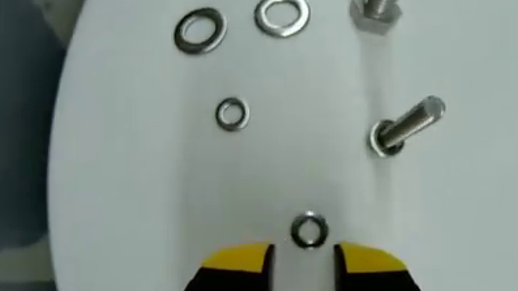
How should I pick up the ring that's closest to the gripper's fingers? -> Grip it gently by its outer edges.
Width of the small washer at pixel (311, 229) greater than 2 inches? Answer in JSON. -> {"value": false}
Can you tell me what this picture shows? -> A gripper with yellow and black fingers is positioned near a ring, with other metal rings and bolts spread out nearby.
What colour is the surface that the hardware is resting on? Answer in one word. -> White
